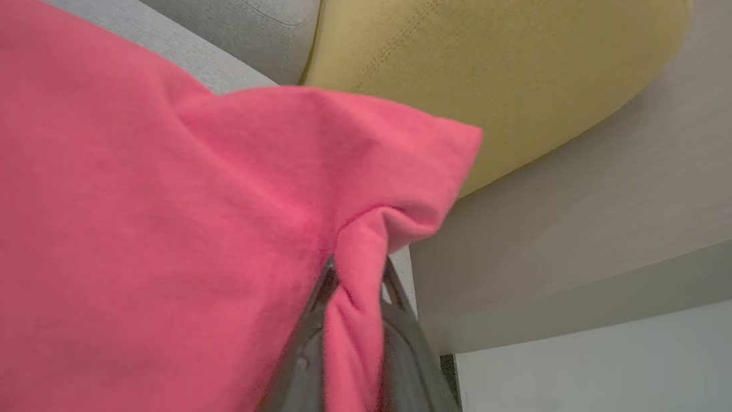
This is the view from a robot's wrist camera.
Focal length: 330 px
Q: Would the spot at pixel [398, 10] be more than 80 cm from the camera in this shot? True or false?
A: false
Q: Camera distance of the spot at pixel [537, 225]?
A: about 50.0 cm
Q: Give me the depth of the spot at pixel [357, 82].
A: about 40.9 cm
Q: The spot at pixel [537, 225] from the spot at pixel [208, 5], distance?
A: about 51.5 cm
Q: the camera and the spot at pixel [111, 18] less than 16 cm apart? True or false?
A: false
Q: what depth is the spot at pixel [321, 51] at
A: about 46.1 cm
